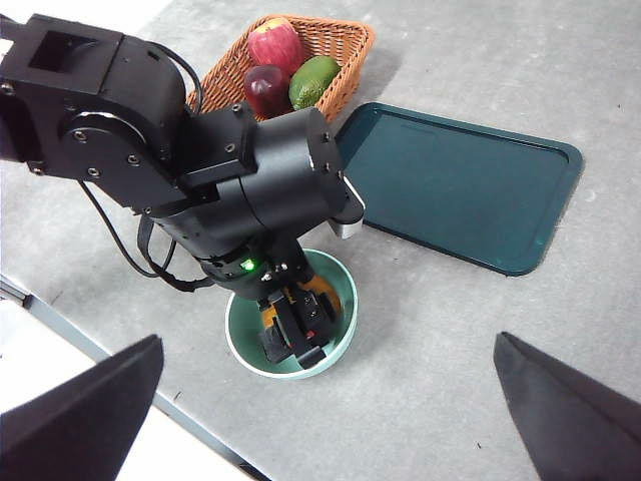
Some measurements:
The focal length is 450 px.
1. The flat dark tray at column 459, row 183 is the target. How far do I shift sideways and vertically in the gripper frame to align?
Right 138mm; down 47mm
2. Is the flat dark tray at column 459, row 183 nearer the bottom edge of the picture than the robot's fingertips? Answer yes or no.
No
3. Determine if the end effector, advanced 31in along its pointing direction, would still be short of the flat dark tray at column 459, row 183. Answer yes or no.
No
